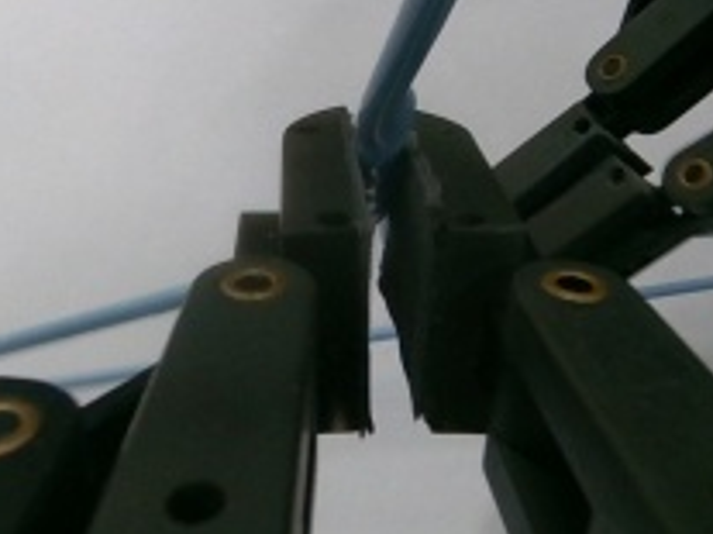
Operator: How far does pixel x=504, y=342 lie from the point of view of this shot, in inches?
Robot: 3.1 in
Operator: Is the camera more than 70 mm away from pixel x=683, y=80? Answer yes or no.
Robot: Yes
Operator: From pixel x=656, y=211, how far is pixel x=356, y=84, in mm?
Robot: 225 mm
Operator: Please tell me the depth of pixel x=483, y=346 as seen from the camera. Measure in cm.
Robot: 8.5 cm
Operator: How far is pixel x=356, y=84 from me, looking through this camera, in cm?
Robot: 33.3 cm
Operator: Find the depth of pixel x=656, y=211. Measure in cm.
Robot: 12.7 cm
